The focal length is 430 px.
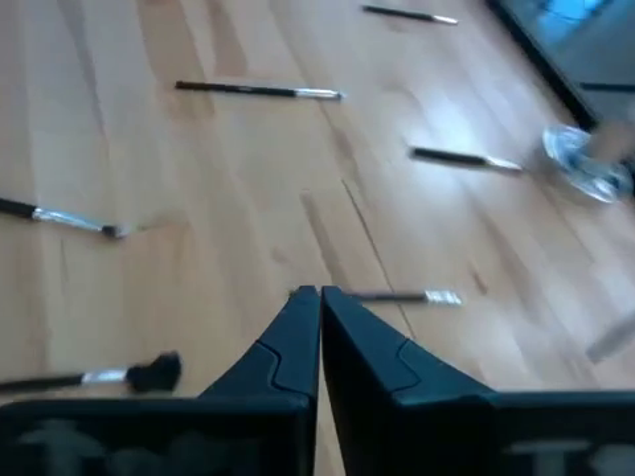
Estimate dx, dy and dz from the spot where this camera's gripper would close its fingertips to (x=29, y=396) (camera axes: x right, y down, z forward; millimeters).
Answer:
(-146, 61, 95)

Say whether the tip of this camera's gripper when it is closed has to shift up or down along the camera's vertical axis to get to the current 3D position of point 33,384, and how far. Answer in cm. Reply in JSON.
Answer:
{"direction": "down", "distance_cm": 5.6}

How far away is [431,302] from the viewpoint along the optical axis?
330 millimetres

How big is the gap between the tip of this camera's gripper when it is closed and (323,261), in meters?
0.202

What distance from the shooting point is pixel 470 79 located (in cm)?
51.3

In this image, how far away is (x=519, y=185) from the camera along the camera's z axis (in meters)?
0.444

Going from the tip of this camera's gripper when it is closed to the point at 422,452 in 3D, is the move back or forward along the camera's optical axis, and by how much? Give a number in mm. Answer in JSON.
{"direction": "back", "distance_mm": 58}

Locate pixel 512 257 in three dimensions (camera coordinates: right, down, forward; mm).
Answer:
(169, 17, 388)

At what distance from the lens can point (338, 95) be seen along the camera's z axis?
409mm

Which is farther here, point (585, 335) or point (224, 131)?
point (585, 335)

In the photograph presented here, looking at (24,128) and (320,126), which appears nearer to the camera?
(24,128)

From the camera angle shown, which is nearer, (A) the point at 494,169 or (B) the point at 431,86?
(A) the point at 494,169

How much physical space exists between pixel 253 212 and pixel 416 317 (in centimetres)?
14.0

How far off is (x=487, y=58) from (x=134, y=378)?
543 millimetres

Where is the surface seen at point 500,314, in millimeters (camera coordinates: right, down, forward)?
(144, 60, 351)

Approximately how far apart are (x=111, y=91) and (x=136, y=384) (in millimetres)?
218

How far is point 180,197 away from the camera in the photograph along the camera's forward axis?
0.292 m

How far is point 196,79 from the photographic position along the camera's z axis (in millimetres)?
352

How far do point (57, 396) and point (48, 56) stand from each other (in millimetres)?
250

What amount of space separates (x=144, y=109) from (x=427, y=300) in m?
0.258

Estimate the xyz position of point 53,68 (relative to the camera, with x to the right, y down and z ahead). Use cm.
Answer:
(-19.7, -12.7, 30.5)

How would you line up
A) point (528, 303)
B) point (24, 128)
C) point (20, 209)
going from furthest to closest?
point (528, 303), point (24, 128), point (20, 209)

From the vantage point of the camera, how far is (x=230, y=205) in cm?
30.5

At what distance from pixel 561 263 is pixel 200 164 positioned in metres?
0.332

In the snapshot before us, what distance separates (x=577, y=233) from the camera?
0.441m

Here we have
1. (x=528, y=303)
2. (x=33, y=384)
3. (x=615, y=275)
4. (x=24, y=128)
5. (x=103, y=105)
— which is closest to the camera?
(x=33, y=384)

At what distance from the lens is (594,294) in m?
0.405
